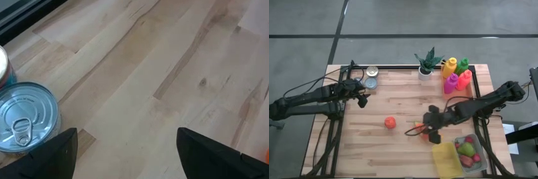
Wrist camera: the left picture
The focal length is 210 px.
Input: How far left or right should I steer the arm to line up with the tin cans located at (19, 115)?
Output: Approximately 111 millimeters to the left.
